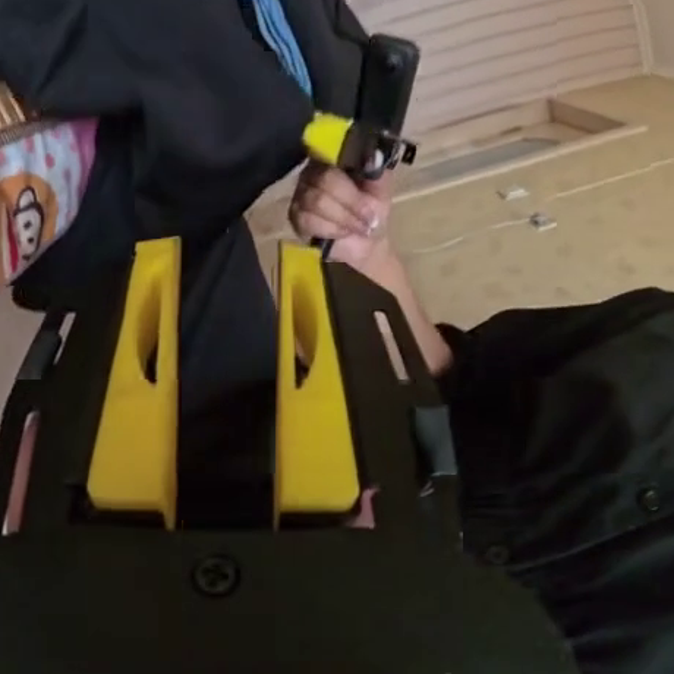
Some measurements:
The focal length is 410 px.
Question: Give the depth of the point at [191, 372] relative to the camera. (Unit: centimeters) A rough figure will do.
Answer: It's roughly 39 centimeters from the lens.

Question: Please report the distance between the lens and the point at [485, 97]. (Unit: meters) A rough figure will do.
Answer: Around 2.22 meters.

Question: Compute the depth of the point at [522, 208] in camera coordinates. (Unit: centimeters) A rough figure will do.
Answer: Around 137 centimeters.

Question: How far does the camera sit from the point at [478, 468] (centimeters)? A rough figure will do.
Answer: Estimated at 31 centimeters.

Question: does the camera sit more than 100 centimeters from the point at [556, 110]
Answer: yes

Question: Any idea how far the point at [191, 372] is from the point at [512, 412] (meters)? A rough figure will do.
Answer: My estimate is 0.29 meters.

